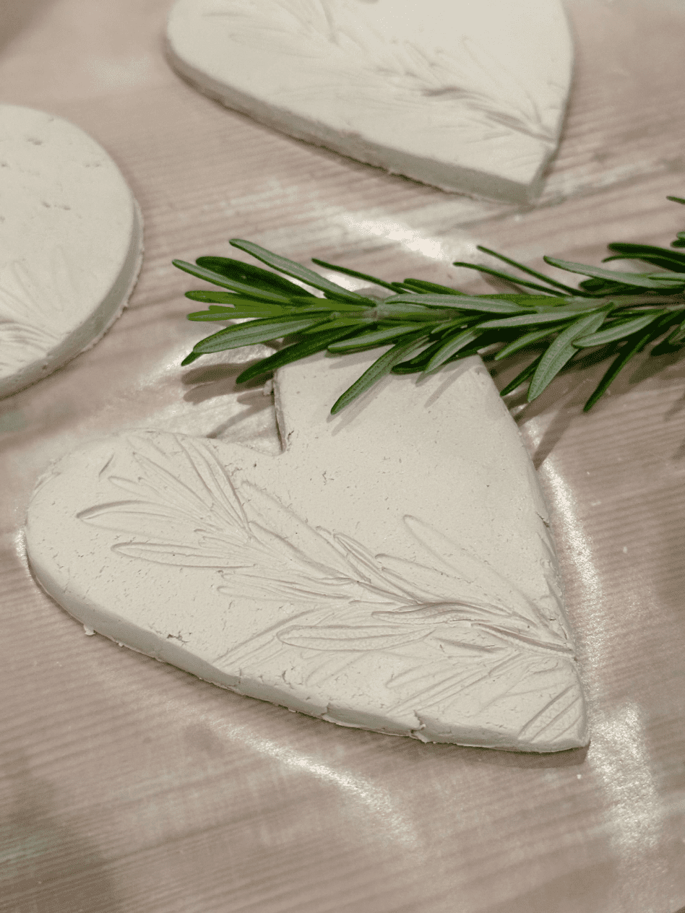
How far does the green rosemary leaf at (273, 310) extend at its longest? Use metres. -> Around 0.027m
